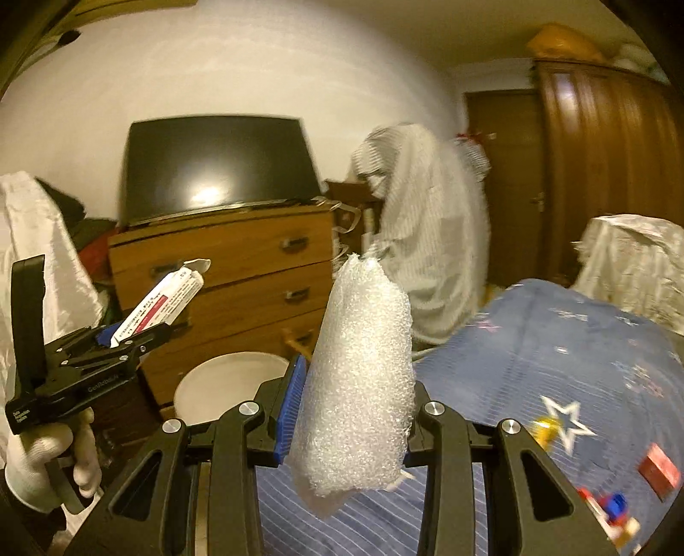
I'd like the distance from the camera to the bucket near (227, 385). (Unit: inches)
19.9 inches

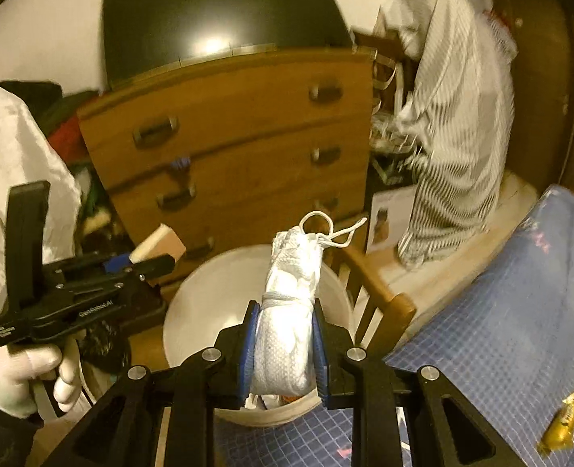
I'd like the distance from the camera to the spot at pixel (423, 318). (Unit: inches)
30.5 inches

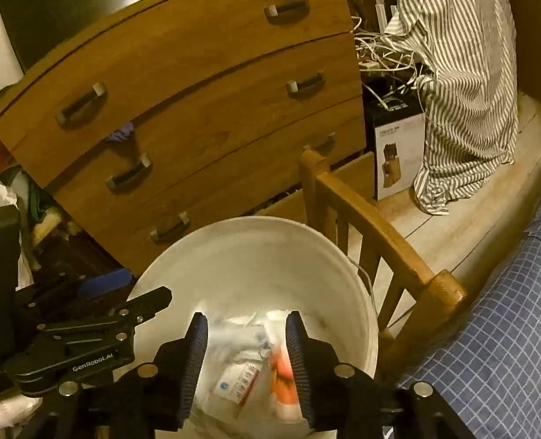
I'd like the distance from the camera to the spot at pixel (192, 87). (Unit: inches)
17.6 inches

